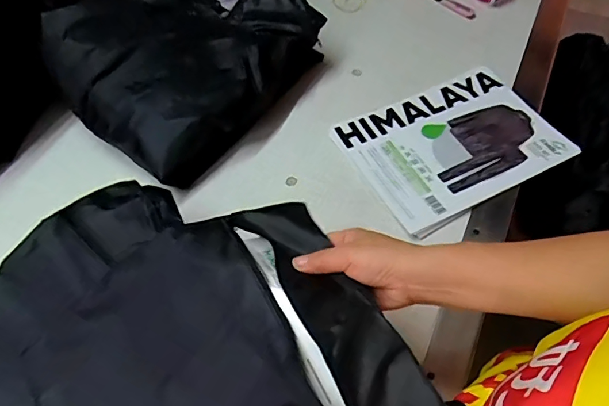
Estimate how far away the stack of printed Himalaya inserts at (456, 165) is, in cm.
65.1
